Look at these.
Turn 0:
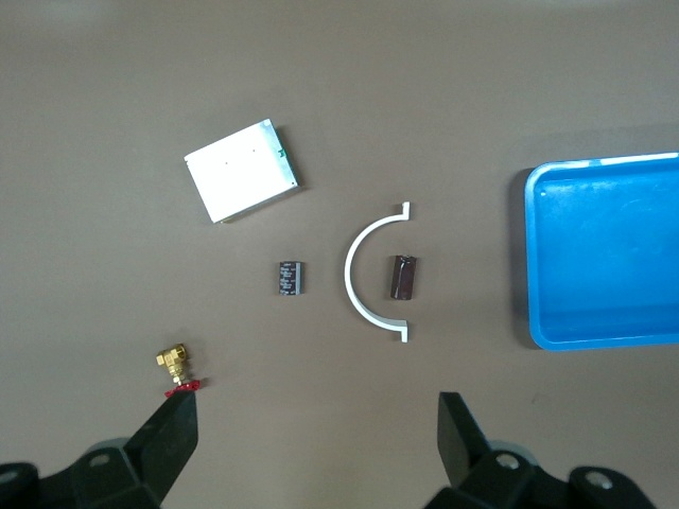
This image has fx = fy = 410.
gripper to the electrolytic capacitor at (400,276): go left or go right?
right
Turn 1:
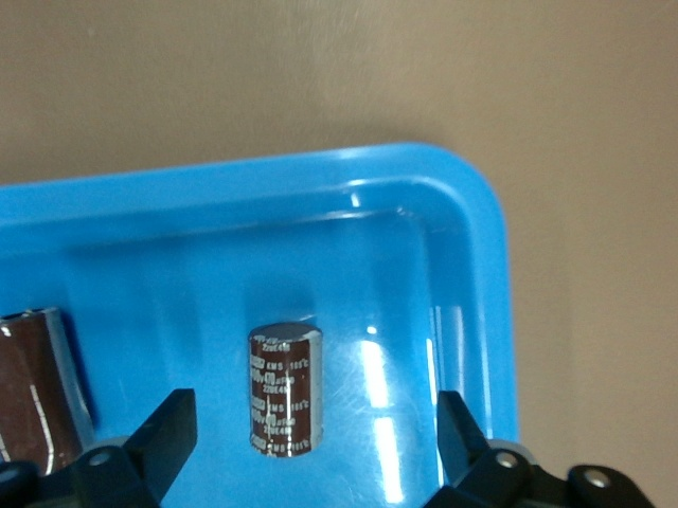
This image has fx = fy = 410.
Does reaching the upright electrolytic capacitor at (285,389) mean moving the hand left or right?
The upright electrolytic capacitor at (285,389)? left.
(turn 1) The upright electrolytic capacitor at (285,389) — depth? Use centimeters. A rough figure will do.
I'd say 15 centimeters.
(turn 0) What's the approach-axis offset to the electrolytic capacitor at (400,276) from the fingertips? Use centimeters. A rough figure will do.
42 centimeters forward.
